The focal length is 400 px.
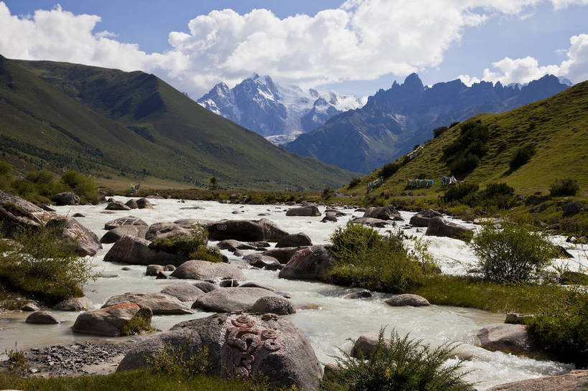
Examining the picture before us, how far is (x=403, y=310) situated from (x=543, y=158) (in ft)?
202

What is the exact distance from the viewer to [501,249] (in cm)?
1802

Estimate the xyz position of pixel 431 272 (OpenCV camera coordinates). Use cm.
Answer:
(662, 371, 1916)

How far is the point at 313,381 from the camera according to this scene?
8039 mm

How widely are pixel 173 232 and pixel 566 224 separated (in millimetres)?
32279

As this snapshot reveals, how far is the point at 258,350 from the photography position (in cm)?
801

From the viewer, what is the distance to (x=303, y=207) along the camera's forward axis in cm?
5622

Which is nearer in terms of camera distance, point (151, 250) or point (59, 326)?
point (59, 326)

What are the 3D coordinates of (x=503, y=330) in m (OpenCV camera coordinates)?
(6.07, 3.91, 11.50)

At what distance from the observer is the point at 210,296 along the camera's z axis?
48.9 ft

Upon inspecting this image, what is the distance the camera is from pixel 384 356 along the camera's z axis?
22.4ft

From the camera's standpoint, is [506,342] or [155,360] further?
[506,342]

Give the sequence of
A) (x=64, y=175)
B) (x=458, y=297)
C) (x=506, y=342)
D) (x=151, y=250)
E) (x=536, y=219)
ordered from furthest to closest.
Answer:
1. (x=64, y=175)
2. (x=536, y=219)
3. (x=151, y=250)
4. (x=458, y=297)
5. (x=506, y=342)

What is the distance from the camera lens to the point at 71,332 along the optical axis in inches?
459

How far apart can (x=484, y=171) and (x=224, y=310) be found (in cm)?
7287

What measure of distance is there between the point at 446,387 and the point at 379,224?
33.9 meters

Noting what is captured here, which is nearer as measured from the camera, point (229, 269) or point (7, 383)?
point (7, 383)

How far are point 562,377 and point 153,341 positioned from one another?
784 centimetres

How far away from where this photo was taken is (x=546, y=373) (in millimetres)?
9625

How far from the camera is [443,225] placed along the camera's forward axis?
33656 mm

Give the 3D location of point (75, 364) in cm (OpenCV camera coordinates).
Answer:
(-510, 394, 927)

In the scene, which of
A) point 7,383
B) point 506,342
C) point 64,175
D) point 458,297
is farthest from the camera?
point 64,175

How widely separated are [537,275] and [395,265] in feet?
19.5
